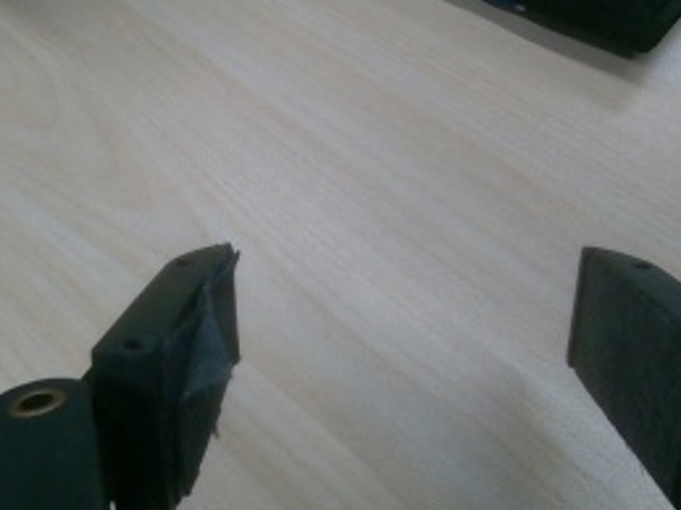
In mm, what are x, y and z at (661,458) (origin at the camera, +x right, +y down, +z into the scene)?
(41, 26, 73)

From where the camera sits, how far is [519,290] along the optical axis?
0.450 ft

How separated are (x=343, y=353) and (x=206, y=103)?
3.48 inches

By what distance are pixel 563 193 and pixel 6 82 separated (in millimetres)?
172

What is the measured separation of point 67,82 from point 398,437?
5.76 inches

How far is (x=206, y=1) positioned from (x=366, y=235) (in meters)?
0.107

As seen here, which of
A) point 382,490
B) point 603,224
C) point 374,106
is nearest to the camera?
point 382,490

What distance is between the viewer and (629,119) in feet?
0.523

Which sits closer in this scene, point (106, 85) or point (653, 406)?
point (653, 406)

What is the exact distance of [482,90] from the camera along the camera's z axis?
16.7 cm

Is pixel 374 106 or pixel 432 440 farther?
pixel 374 106

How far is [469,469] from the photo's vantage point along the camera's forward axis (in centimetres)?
11.9

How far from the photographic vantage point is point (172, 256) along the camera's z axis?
147 millimetres

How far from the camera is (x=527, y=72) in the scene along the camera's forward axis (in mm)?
170

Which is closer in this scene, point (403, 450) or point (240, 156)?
point (403, 450)

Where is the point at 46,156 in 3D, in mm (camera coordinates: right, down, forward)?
(-85, -29, 166)

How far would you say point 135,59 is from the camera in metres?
0.182

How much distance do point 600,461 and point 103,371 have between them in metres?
0.101

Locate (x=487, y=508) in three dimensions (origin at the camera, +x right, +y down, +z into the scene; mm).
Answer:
(30, 51, 115)

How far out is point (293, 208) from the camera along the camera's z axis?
0.152 metres

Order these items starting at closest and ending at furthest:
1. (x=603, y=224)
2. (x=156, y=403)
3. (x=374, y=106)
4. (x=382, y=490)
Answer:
(x=156, y=403), (x=382, y=490), (x=603, y=224), (x=374, y=106)

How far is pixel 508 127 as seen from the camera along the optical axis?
0.527 ft

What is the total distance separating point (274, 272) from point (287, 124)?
1.86 inches
